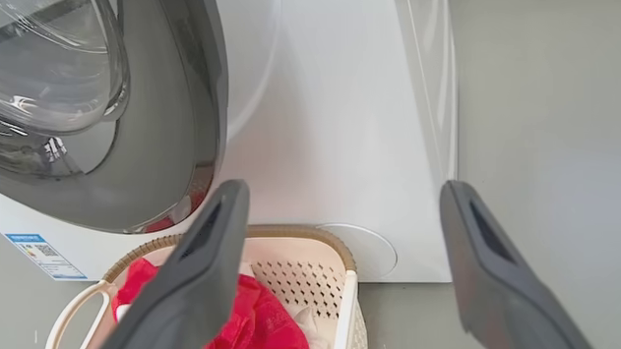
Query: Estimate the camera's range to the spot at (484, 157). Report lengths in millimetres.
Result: roughly 654 millimeters
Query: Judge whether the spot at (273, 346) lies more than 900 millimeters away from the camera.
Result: no
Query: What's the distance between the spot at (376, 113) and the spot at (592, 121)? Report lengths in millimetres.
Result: roughly 424 millimeters
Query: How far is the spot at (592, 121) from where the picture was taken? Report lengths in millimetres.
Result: roughly 634 millimeters
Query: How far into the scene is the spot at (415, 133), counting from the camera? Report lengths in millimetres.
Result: roughly 377 millimeters
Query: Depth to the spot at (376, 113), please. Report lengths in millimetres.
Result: roughly 370 millimeters
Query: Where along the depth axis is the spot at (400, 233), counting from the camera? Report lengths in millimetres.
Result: roughly 470 millimeters
